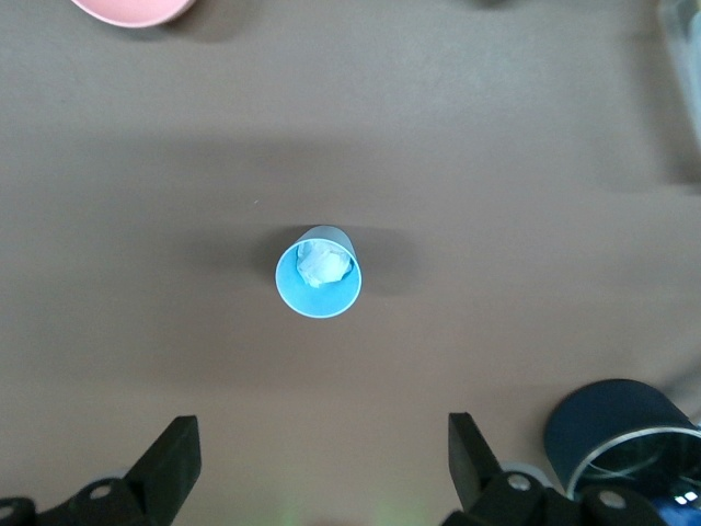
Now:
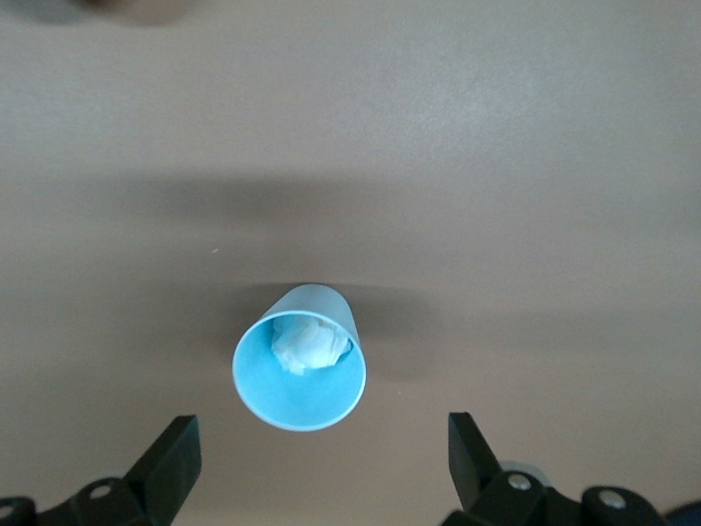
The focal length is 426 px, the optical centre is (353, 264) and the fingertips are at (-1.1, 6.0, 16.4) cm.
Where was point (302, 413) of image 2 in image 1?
[317, 309]
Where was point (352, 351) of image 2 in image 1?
[352, 270]
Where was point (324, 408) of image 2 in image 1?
[333, 304]
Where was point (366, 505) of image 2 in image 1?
[360, 384]
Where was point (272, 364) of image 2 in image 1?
[298, 279]
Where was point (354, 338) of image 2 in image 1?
[355, 260]
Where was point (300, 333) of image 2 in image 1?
[317, 258]
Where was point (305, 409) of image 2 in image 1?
[319, 306]
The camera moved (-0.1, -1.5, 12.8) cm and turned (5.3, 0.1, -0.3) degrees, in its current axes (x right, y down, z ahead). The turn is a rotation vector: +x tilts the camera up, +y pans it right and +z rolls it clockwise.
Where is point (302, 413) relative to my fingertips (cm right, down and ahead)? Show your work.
Match in image 1: (317, 309)
Lens distortion: small
Without the rotation = (317, 309) rotated by (-5.3, -0.1, 0.3) degrees = (315, 349)
Parallax in y = 349 - 413 = -64 px
Pixels from centre = 349 - 264 = 85 px
Depth = (focal length · move down - pixels from centre · move ahead) / parallax = (426 · (-1.5) - 85 · 12.8) / (-64) = (-639 - 1088) / (-64) = -1727 / (-64) = 27.0 cm
Right of the camera = (x - centre x) · depth / focal length = (302 - 353) · 27.0 / 426 = -3.2 cm
Down from the camera = (y - centre y) · depth / focal length = (413 - 264) · 27.0 / 426 = 9.4 cm
From the fingertips = (right, down, depth) - fingertips = (-3.2, 9.4, 27.0) - (-1.1, 6.0, 16.4) = (-2.1, 3.4, 10.6) cm
Would the fingertips close on that exact spot? no
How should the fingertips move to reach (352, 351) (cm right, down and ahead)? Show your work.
Match in image 1: (352, 270)
Lens distortion: small
Without the rotation = (352, 270) rotated by (-5.3, -0.1, 0.3) degrees = (351, 310)
Parallax in y = 310 - 351 = -41 px
Pixels from centre = 310 - 264 = 46 px
Depth = (focal length · move down - pixels from centre · move ahead) / parallax = (426 · (-1.5) - 46 · 12.8) / (-41) = (-639 - 588.8) / (-41) = -1227.8 / (-41) = 29.9 cm
Right of the camera = (x - centre x) · depth / focal length = (352 - 353) · 29.9 / 426 = -0.1 cm
Down from the camera = (y - centre y) · depth / focal length = (351 - 264) · 29.9 / 426 = 6.1 cm
From the fingertips = (right, down, depth) - fingertips = (-0.1, 6.1, 29.9) - (-1.1, 6.0, 16.4) = (1.0, 0.1, 13.5) cm
Would the fingertips close on that exact spot? no
